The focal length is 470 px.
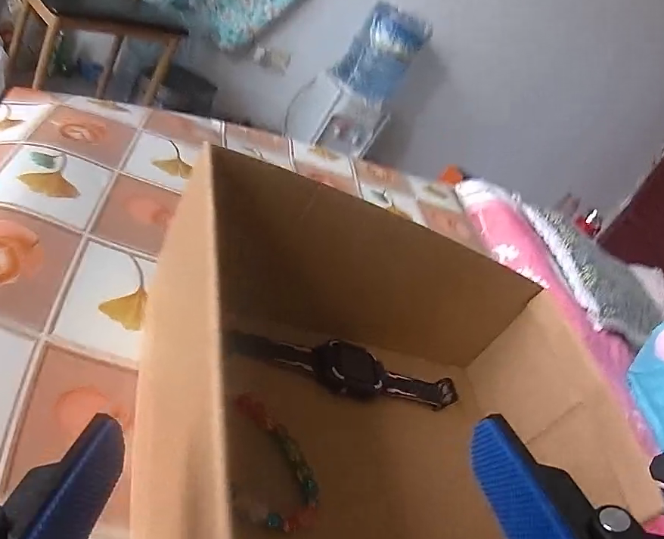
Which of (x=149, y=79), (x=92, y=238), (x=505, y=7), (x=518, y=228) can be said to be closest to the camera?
(x=92, y=238)

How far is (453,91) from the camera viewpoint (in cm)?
203.2

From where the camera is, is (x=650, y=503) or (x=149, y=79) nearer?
(x=650, y=503)

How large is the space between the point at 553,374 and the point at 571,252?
1.678 ft

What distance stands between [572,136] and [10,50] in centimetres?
264.9

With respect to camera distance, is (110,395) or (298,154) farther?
(298,154)

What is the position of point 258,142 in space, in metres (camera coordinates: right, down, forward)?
(-0.094, -0.166, 0.583)

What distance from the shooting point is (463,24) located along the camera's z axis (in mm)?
1816

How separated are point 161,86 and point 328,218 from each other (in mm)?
1234

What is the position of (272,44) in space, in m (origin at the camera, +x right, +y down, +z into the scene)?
(-0.224, -0.915, 1.720)

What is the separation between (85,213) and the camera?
0.31 m

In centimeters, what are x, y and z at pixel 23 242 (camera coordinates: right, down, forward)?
(-19.9, -2.1, 25.3)

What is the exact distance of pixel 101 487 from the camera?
84 mm

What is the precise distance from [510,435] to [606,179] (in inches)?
122.66

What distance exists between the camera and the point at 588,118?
2.26m

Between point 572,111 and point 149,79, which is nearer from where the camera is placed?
point 149,79

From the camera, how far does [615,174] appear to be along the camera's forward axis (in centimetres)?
257.9

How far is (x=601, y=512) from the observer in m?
0.07

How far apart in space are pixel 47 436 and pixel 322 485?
0.15 metres

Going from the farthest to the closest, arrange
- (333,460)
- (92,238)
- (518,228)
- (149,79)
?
(149,79) → (518,228) → (92,238) → (333,460)

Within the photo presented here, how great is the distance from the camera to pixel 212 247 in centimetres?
16.9

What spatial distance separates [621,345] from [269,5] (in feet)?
5.32

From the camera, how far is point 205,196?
0.662 feet
